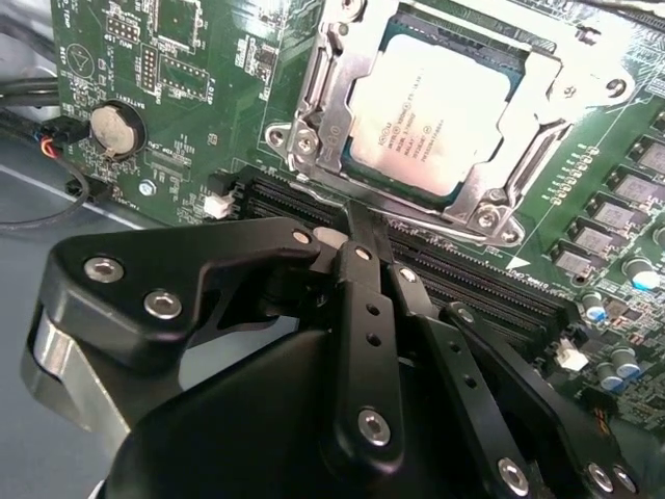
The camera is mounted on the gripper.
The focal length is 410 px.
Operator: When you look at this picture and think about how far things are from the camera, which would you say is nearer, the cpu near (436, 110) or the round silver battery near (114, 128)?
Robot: The cpu
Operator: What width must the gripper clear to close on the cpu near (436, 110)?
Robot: Approx. 4.9 centimeters
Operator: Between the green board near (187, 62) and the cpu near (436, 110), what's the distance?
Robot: Approx. 9.2 centimeters
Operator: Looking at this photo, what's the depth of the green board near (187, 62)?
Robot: Approx. 15.0 centimeters
